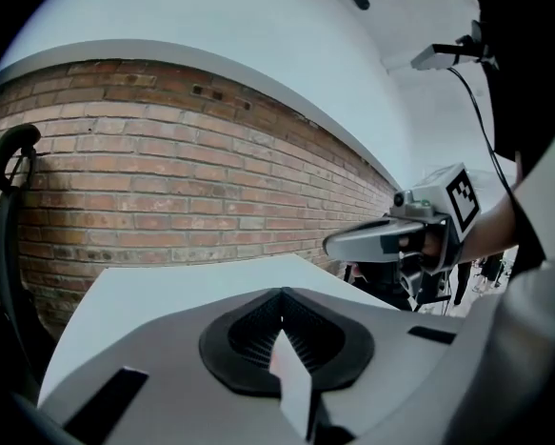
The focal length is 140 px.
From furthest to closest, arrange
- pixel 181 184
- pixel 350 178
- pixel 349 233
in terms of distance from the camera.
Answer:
pixel 350 178 > pixel 181 184 > pixel 349 233

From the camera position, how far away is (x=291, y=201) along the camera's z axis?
0.671 metres

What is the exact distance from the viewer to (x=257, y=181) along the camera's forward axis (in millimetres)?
556

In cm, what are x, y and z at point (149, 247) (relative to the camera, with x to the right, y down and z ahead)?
(-41.6, 8.0, 37.8)

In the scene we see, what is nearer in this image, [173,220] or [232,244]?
[173,220]

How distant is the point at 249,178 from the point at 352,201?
32.50 inches

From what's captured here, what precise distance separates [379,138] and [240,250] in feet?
4.079

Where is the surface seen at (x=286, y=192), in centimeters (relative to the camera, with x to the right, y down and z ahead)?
(3.9, -13.5, 64.4)

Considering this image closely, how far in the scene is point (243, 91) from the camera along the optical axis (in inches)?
17.04

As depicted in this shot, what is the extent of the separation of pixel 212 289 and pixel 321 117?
0.790m

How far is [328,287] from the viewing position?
1.479 ft

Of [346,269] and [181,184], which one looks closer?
[181,184]

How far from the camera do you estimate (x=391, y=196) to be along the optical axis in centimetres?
168.9

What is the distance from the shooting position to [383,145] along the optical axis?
933mm

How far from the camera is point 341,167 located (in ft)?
2.785

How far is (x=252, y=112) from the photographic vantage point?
477 millimetres

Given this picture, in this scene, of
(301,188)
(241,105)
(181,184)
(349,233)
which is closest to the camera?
(349,233)

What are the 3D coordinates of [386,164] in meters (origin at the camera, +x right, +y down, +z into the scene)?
(0.938, -0.508, 1.013)

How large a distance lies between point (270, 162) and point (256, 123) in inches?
6.58

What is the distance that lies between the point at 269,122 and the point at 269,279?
2.013 feet

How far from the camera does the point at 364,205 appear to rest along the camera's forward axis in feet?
3.755

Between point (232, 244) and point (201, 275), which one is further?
point (232, 244)

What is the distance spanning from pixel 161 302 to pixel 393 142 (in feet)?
6.416
